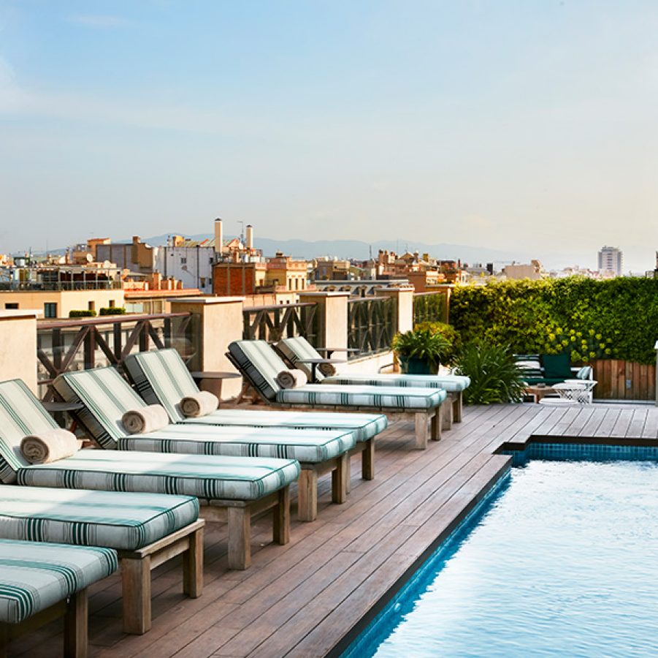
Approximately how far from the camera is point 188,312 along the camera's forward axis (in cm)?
845

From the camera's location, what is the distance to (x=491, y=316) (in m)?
15.8

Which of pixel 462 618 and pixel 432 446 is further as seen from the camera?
pixel 432 446

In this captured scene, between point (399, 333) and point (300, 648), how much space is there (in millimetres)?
10044

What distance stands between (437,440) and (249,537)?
3806 millimetres

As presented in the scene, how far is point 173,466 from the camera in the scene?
4758 millimetres

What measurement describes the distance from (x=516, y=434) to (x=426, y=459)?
4.79 feet

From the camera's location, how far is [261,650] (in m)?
3.64

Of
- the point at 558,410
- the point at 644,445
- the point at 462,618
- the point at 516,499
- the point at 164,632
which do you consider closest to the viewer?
the point at 164,632

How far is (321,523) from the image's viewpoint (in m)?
5.50

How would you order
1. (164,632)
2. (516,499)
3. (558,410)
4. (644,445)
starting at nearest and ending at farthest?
(164,632)
(516,499)
(644,445)
(558,410)

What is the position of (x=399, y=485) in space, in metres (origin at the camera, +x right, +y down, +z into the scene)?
(0.45, 1.00, 6.46)

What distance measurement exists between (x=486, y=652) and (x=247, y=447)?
5.79ft

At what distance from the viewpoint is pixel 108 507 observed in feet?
13.0

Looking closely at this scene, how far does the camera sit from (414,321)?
14.6 metres

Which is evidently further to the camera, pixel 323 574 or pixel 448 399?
pixel 448 399

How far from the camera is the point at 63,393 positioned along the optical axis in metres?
5.77

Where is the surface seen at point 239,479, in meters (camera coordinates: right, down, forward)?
(-0.40, 0.66, 4.44)

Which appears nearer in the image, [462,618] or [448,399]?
[462,618]

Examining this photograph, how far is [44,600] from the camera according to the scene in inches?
121

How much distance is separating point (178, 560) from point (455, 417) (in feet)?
15.8

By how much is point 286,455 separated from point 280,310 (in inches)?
195

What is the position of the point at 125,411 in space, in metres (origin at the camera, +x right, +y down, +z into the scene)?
(-1.19, 0.48, 5.91)
